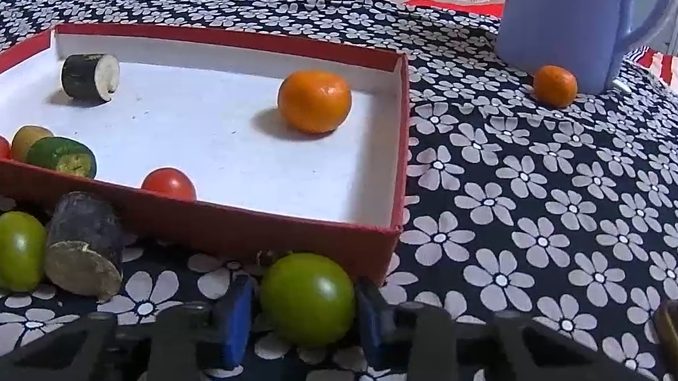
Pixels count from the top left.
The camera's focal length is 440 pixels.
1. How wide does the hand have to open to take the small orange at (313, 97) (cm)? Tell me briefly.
The small orange at (313, 97) measures 4.4 cm across.
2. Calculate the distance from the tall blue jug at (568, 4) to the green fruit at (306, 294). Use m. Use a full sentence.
A string stretched from the tall blue jug at (568, 4) to the green fruit at (306, 294) would measure 0.422 m.
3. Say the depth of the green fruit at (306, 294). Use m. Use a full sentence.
Looking through the camera, the green fruit at (306, 294) is about 0.127 m away.
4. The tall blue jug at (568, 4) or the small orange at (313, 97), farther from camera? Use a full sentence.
Comparing the small orange at (313, 97) and the tall blue jug at (568, 4), the more distant object is the tall blue jug.
